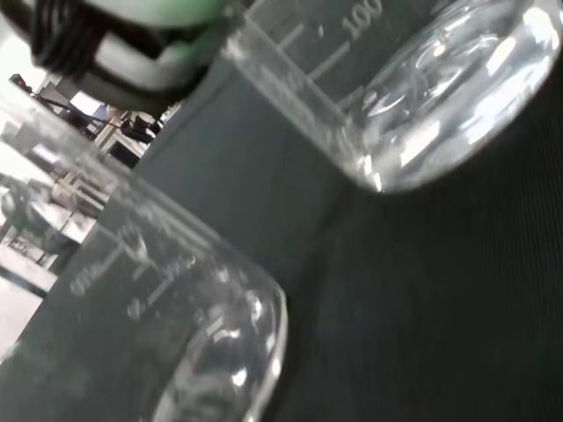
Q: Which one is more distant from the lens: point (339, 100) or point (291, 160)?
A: Point (291, 160).
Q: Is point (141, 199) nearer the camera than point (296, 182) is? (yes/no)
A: Yes.
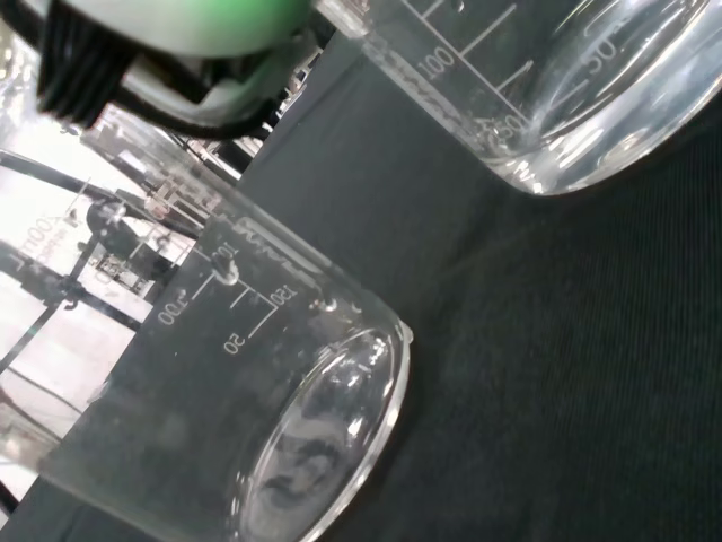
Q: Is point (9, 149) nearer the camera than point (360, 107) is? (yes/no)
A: Yes.
